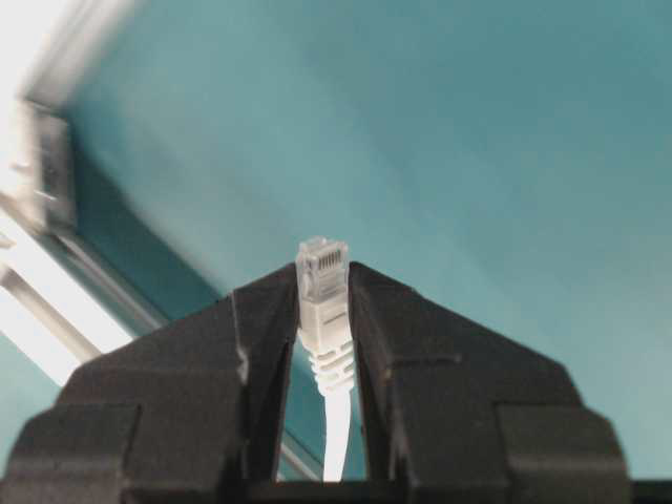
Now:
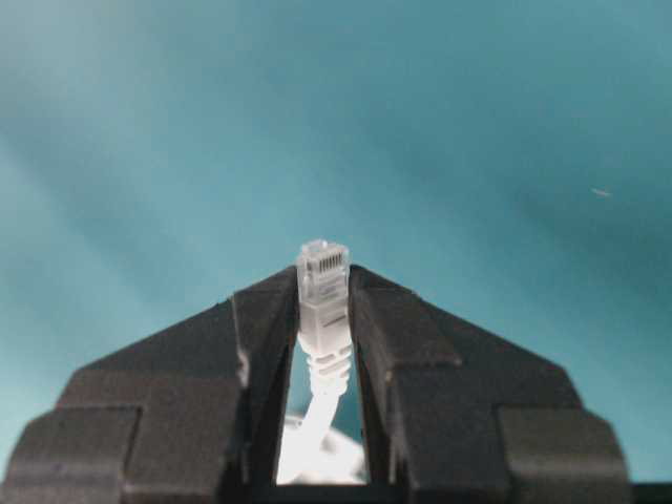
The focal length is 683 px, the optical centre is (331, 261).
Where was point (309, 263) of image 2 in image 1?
moved
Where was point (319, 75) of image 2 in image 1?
out of view
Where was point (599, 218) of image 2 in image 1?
out of view
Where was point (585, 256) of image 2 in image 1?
out of view
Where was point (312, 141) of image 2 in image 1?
out of view
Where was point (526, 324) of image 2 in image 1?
out of view
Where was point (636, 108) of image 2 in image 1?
out of view
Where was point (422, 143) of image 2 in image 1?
out of view
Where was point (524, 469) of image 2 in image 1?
on the gripper
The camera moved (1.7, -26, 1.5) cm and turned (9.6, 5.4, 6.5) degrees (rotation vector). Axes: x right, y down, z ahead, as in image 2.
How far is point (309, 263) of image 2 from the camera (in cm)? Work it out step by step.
Same point in image 1: it moved, so can't triangulate
Depth ~ 15.4 cm
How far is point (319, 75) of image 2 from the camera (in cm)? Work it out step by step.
Same point in image 1: out of view, so can't triangulate
Depth ~ 25.0 cm
